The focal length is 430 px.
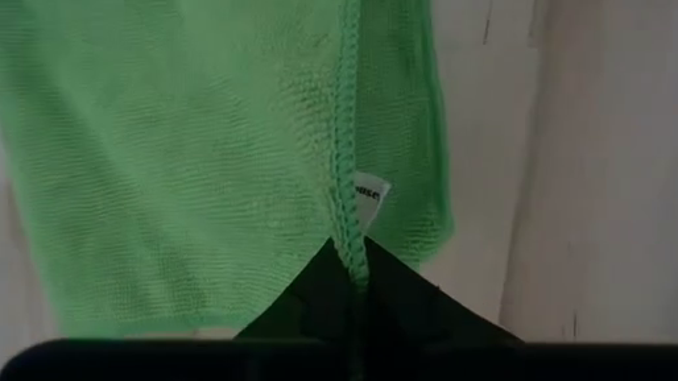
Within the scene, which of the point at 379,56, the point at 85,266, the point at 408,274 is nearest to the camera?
the point at 408,274

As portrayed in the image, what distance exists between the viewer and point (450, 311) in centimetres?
6.8

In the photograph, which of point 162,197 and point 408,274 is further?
point 162,197

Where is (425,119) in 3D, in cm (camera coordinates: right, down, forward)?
(3.4, -2.8, 17.0)

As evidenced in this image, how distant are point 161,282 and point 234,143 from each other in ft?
0.236

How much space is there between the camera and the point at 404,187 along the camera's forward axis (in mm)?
173

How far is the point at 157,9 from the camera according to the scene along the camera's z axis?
0.544 ft

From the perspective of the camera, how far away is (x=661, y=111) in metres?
0.167

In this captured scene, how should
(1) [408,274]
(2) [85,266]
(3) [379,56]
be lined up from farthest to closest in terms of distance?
1. (2) [85,266]
2. (3) [379,56]
3. (1) [408,274]

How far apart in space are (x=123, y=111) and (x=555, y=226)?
7.24 inches

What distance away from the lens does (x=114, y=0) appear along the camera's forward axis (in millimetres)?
166

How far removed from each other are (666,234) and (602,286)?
3.2cm

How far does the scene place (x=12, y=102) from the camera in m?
0.176

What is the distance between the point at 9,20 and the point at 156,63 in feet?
0.222

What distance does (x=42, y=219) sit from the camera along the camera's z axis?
18.4cm

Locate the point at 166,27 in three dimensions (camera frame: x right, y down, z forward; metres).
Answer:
(-0.069, -0.065, 0.167)

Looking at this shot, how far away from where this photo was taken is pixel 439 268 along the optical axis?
0.183 m

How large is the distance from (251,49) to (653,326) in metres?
0.197

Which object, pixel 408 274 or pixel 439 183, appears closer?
pixel 408 274

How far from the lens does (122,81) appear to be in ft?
0.562

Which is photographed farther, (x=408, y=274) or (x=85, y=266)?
(x=85, y=266)

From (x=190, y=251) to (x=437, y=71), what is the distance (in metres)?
0.126

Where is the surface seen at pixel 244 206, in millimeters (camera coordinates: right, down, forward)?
(-38, 6, 171)
